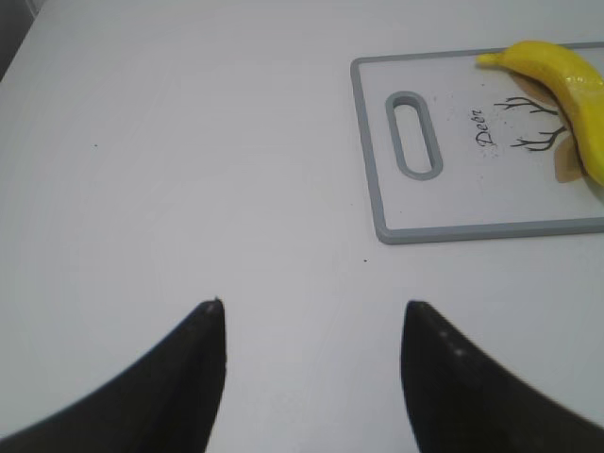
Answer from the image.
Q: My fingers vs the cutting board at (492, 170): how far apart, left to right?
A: That's 16.0 cm right.
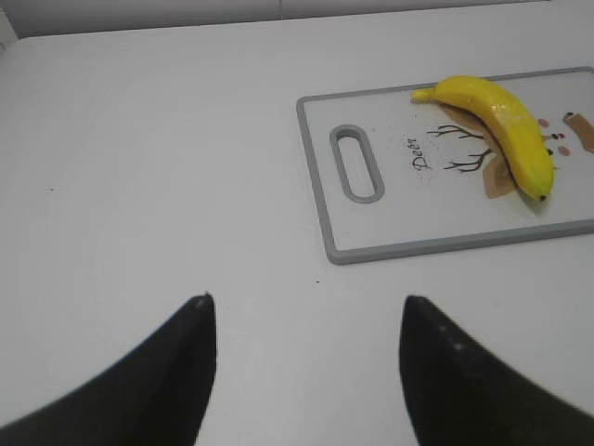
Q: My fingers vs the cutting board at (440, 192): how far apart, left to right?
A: That's 12.9 cm right.
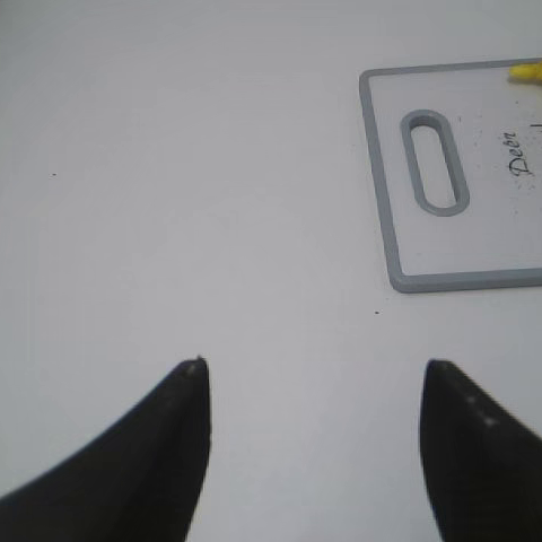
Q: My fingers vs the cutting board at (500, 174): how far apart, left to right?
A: That's 14.5 cm right.
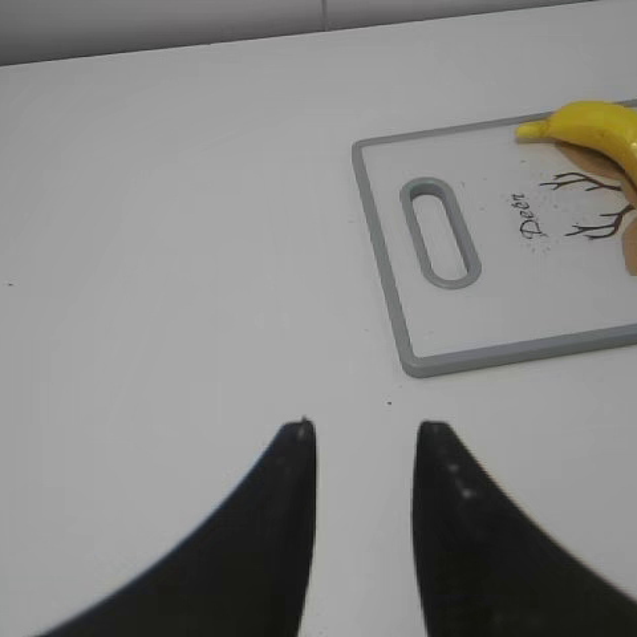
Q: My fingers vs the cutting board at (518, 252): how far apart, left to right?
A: That's 10.8 cm right.
